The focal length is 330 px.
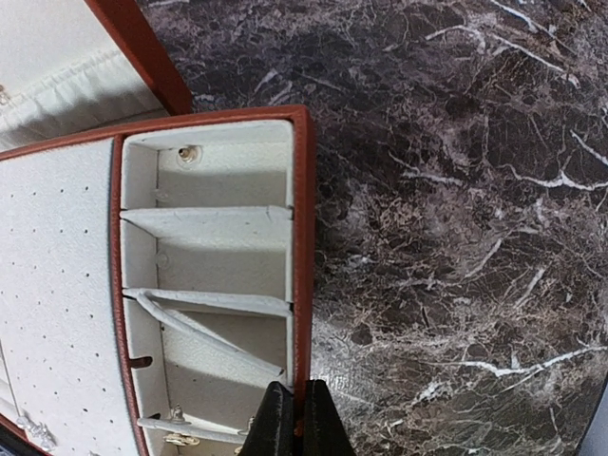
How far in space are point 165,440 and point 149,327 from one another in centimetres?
4.7

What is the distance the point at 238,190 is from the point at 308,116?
2.9 centimetres

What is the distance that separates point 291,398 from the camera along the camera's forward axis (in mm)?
81

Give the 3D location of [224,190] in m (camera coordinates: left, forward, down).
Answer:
(0.021, 0.094, -0.011)

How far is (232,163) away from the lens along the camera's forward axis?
0.305ft

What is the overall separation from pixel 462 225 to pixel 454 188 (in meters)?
0.028

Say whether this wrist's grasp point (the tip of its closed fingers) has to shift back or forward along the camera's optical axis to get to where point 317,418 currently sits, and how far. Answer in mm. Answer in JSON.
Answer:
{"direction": "back", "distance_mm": 23}

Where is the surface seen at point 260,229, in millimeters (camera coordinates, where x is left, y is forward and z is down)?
(9, 88, 0)

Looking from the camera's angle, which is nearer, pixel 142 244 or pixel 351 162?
pixel 142 244

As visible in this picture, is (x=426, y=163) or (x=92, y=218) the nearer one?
(x=92, y=218)

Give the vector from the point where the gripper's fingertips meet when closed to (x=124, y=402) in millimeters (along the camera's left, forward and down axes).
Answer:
(61, 0, 10)

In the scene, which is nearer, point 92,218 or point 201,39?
point 92,218

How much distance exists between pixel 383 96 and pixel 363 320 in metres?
0.165

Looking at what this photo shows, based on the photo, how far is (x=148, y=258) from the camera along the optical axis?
0.099 meters

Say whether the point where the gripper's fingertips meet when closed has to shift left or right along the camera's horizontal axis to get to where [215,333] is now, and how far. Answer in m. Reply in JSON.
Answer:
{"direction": "left", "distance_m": 0.025}

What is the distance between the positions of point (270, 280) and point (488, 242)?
0.653 ft

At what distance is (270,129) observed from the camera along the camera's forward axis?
3.33 inches

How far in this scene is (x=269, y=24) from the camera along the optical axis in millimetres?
225

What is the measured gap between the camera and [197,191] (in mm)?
96

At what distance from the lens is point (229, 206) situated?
0.306 feet

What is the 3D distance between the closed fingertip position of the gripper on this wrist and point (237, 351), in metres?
0.023

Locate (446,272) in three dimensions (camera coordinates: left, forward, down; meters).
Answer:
(-0.112, 0.221, 0.032)

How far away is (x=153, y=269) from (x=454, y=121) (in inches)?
8.88

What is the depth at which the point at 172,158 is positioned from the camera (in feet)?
0.318

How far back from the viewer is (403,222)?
22.3 centimetres
